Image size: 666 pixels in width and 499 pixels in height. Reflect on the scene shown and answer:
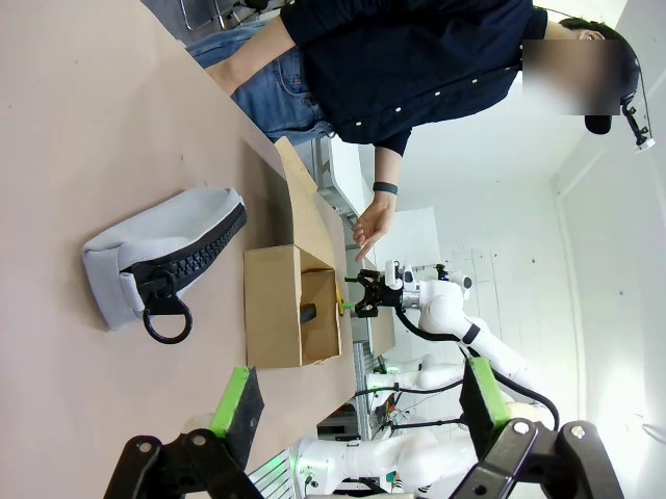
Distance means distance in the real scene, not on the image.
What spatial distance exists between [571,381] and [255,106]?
3.590 meters

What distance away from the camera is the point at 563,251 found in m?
3.124

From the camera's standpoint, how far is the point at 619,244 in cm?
216.3

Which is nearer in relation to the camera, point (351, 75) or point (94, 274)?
point (94, 274)

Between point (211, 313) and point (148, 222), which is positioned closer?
point (148, 222)

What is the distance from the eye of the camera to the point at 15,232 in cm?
20.9

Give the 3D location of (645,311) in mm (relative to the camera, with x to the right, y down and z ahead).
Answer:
(2064, 374, 1860)

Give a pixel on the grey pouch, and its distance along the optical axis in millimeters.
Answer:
(168, 265), 281 millimeters

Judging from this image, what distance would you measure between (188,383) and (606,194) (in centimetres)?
291.9

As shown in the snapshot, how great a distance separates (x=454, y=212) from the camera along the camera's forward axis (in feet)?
11.248

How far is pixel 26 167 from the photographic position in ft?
0.722

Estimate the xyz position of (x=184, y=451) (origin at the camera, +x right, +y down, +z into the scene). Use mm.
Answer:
(-44, 58, 95)

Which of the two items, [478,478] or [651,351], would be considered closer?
[478,478]

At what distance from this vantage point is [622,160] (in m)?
1.929

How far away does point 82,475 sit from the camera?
0.733ft

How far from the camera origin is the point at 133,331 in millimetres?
327

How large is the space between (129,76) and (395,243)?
2191 mm

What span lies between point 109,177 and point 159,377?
0.692 feet
